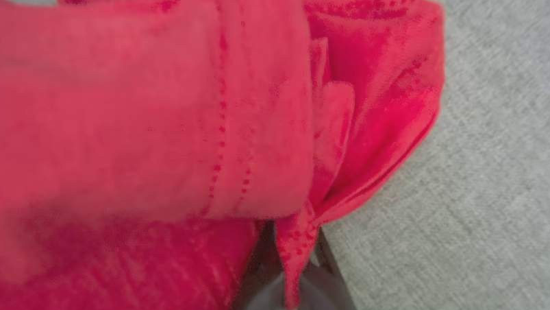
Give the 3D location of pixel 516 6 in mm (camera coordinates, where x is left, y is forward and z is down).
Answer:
(-59, 83, -36)

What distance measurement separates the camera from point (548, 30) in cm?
8.4

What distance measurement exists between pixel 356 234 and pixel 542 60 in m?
0.063

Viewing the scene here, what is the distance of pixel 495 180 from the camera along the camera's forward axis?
8.1 cm

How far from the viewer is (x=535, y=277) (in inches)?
3.21

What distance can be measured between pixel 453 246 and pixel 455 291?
0.012 metres

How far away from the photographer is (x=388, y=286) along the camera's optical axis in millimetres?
80

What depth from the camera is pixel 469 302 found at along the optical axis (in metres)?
0.081

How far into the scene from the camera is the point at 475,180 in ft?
0.266

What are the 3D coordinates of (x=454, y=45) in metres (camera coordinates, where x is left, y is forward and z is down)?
(-0.043, 0.082, -0.026)

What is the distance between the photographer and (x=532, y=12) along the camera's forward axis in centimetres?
8.3

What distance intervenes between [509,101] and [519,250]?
38 mm

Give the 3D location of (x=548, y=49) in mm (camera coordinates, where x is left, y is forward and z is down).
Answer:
(-68, 83, -26)

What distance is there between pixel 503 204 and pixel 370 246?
3.5 centimetres

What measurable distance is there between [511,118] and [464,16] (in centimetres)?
2.7

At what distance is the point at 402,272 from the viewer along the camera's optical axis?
0.263 feet

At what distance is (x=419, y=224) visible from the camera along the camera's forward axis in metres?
0.080
